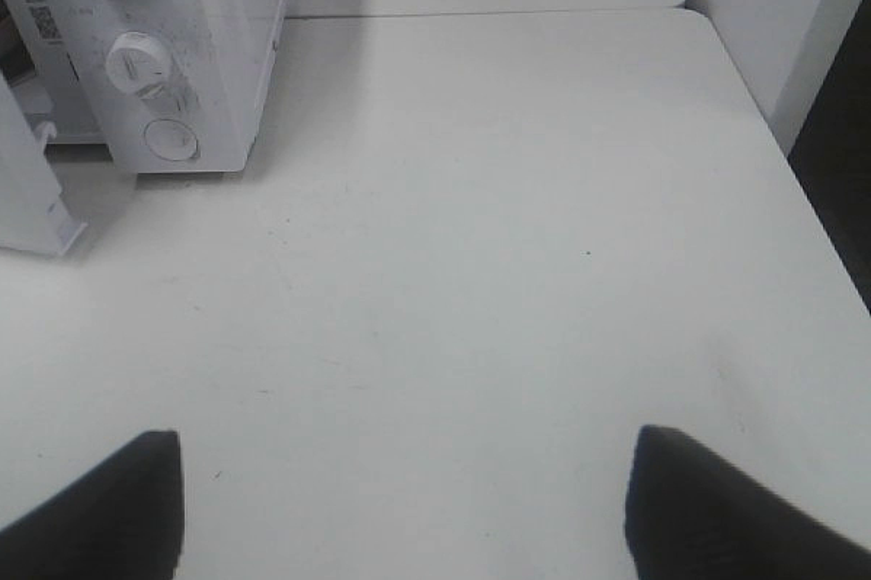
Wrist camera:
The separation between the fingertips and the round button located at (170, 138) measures 17 inches.
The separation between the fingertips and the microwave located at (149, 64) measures 15 inches.
